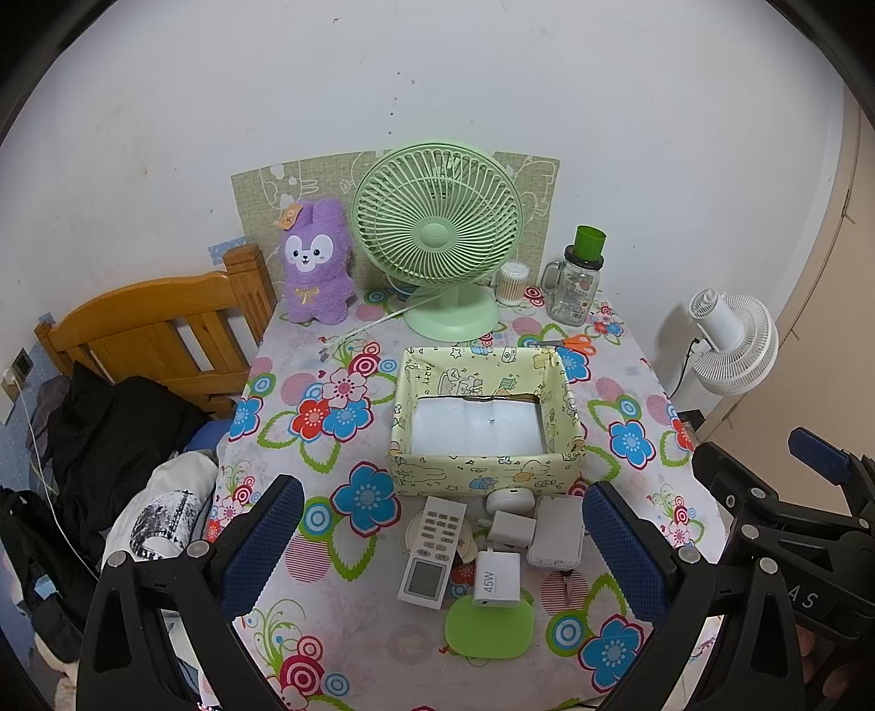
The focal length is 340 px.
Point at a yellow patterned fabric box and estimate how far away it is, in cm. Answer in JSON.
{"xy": [484, 464], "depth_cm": 30.8}
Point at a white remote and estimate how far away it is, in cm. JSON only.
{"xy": [432, 553], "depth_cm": 30.9}
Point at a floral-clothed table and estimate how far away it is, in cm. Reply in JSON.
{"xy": [307, 394], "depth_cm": 47.6}
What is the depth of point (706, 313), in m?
0.59
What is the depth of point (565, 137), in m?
0.45
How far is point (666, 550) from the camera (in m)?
0.07
